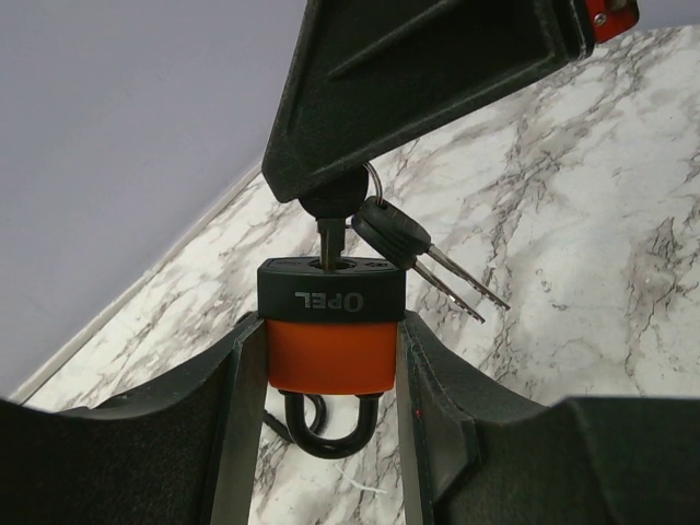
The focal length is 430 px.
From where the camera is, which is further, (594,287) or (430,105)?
(594,287)

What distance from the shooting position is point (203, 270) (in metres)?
0.51

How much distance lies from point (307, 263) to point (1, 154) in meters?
0.48

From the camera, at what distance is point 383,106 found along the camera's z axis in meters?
0.11

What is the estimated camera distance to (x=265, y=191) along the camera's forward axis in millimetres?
581

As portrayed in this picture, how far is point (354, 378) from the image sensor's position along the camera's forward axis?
0.435 feet

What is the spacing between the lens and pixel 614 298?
0.949ft

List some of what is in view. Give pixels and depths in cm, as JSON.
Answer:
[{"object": "key", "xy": [331, 238], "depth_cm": 13.2}, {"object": "black cap", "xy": [331, 293], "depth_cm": 12.5}]

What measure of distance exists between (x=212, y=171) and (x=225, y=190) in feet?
0.11

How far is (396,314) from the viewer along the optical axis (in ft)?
0.43

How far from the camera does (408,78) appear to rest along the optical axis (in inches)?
4.26

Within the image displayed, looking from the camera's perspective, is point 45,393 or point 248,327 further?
point 45,393

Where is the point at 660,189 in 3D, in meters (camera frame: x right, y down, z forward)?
(0.241, -0.062, 0.334)

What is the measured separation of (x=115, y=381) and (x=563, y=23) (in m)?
0.48

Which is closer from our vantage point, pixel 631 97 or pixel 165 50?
pixel 631 97

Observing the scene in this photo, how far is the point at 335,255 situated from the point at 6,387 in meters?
0.56

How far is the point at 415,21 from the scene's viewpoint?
0.330 feet

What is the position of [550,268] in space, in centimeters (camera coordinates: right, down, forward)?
(14.9, 0.0, 32.4)
